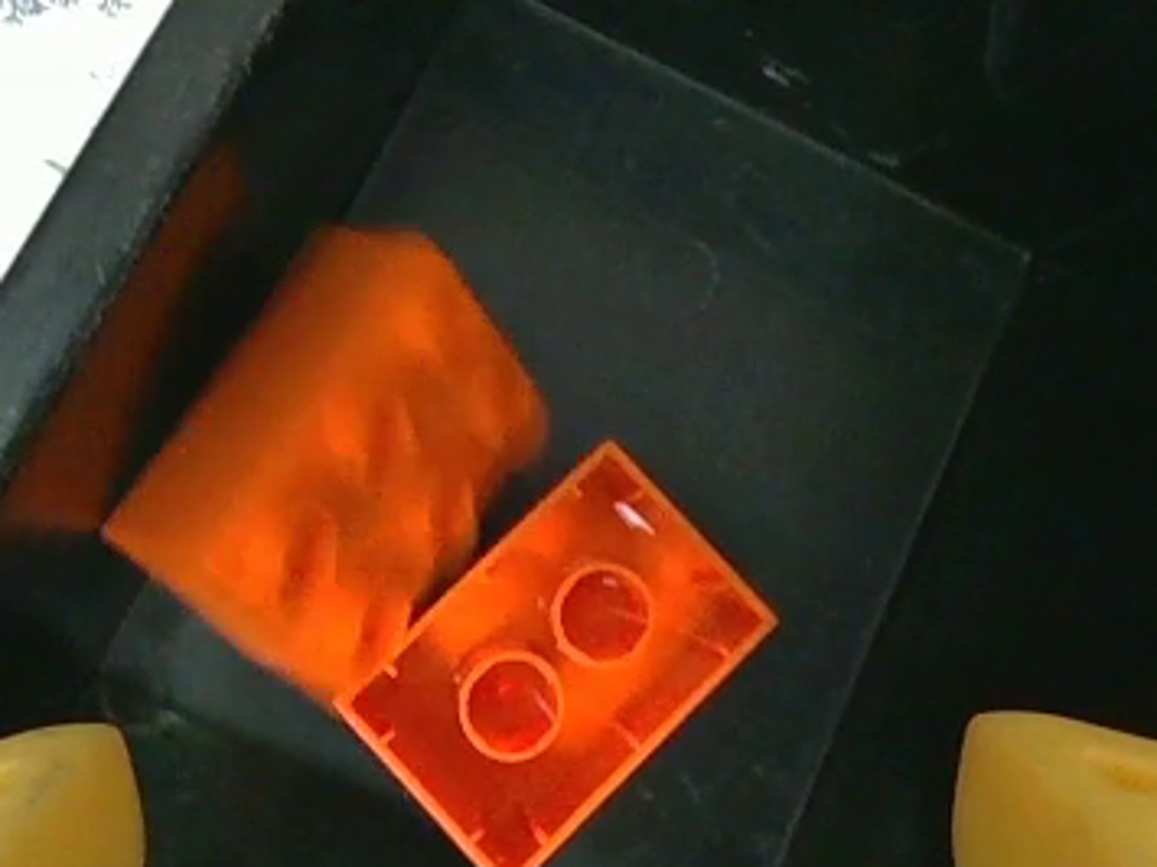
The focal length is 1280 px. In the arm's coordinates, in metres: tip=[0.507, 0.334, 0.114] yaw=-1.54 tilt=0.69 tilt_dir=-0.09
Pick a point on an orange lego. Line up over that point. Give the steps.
Orange lego: pixel (601, 620)
Where the gripper would land: (495, 713)
Gap right in the picture ~ 0.013 m
Gap up in the picture ~ 0.011 m
Picture right, in the arm's axes = (cos(yaw), sin(yaw)) = (cos(-1.54), sin(-1.54)) = (0.031, -1.000)
Picture up, in the arm's axes = (-sin(yaw), cos(yaw)) = (1.000, 0.031)
Move = gap right * picture right + gap up * picture up = 0.013 * (0.031, -1.000) + 0.011 * (1.000, 0.031) = (0.011, -0.013) m
Goal = tip + move = (0.507, 0.334) + (0.011, -0.013) = (0.518, 0.321) m
Length of the move = sqrt(0.011**2 + (-0.013)**2) = 0.017 m
Already lined up (within 0.02 m)? 0.017 < 0.02, so yes
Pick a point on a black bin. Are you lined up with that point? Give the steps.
Black bin: pixel (904, 167)
Where the gripper would land: (495, 713)
Gap right in the picture ~ 0.064 m
Gap up in the picture ~ 0.077 m
Picture right, in the arm's axes = (cos(yaw), sin(yaw)) = (cos(-1.54), sin(-1.54)) = (0.031, -1.000)
Picture up, in the arm's axes = (-sin(yaw), cos(yaw)) = (1.000, 0.031)
Move = gap right * picture right + gap up * picture up = 0.064 * (0.031, -1.000) + 0.077 * (1.000, 0.031) = (0.079, -0.062) m
Goal = tip + move = (0.507, 0.334) + (0.079, -0.062) = (0.586, 0.272) m
Length of the move = sqrt(0.079**2 + (-0.062)**2) = 0.100 m
Lined up (within 0.02 m)? 0.100 >= 0.02, so no
